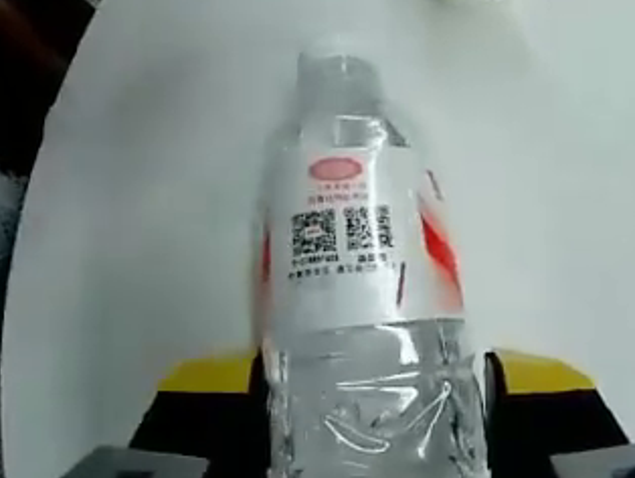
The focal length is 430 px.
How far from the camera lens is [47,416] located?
0.145 m

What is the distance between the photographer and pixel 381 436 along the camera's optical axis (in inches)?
3.51

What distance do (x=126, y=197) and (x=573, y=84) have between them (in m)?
0.224

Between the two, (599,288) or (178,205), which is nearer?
(599,288)

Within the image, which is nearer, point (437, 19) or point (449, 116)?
point (449, 116)

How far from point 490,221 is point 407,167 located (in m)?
0.057

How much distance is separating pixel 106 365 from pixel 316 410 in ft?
0.339

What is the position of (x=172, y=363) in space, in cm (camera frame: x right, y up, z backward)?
(-5.4, -4.7, -15.0)

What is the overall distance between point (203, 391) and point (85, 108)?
0.636 ft

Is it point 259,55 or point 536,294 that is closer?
point 536,294

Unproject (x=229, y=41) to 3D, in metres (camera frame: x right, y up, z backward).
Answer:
(-0.052, 0.108, -0.217)

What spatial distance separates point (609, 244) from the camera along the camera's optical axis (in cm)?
14.3

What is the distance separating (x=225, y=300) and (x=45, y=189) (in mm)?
123

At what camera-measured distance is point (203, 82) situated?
206 millimetres

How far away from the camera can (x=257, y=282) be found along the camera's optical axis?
0.521ft

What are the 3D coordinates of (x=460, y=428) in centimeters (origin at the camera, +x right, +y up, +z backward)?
(3.1, -4.5, -8.9)

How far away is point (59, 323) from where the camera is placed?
16.1cm

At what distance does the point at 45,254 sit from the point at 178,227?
0.075 m

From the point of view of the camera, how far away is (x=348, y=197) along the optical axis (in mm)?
113

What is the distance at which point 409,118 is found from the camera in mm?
180

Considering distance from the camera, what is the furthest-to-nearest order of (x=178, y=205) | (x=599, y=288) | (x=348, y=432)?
(x=178, y=205) → (x=599, y=288) → (x=348, y=432)

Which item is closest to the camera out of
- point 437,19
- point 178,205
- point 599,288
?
point 599,288

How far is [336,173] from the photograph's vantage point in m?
0.116
